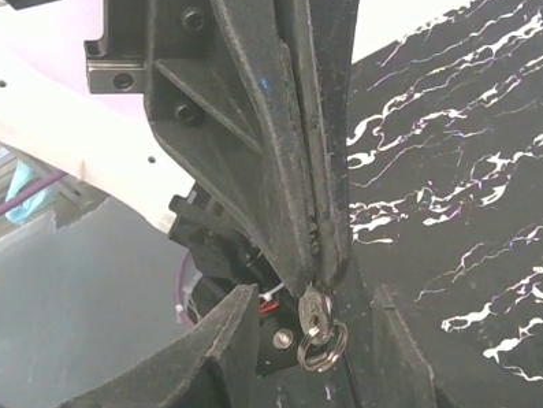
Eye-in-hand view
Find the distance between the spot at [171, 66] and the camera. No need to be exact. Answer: The estimated depth of the spot at [171, 66] from the camera is 7 in.
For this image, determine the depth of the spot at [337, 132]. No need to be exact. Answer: The z-distance from the camera to the spot at [337, 132] is 6 in.
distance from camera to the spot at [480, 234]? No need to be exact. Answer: The distance between the lens and the spot at [480, 234] is 19 in.
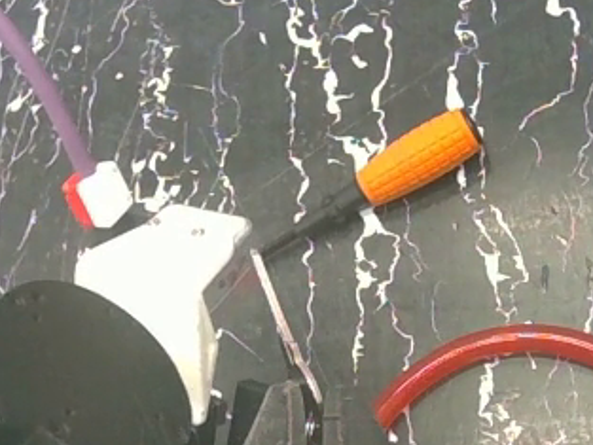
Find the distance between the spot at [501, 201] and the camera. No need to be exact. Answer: The estimated depth of the spot at [501, 201] from the camera is 16 in.
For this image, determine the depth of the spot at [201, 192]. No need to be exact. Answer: The z-distance from the camera to the spot at [201, 192] is 19 in.
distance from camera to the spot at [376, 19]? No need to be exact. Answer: The distance between the lens and the spot at [376, 19] is 19 in.
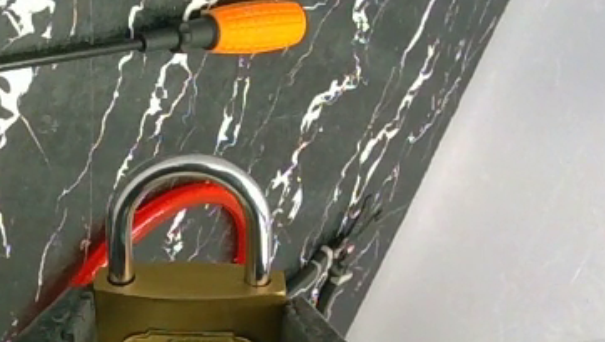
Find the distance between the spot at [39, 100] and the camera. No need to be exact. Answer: The estimated depth of the spot at [39, 100] from the camera is 12 in.
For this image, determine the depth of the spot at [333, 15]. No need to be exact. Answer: The z-distance from the camera to the spot at [333, 15] is 19 in.
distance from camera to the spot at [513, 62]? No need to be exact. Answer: The distance between the lens and the spot at [513, 62] is 28 in.
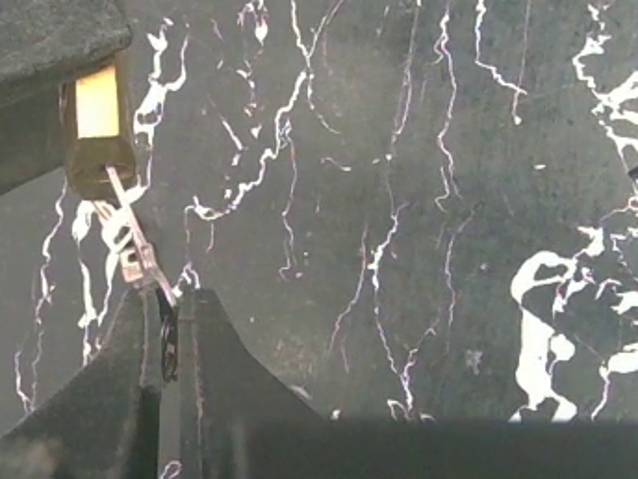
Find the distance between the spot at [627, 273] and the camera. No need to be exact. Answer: The estimated depth of the spot at [627, 273] from the camera is 11 in.
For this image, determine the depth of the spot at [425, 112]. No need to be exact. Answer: The z-distance from the camera to the spot at [425, 112] is 12 in.
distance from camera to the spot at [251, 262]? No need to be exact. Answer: The distance between the lens and the spot at [251, 262] is 13 in.
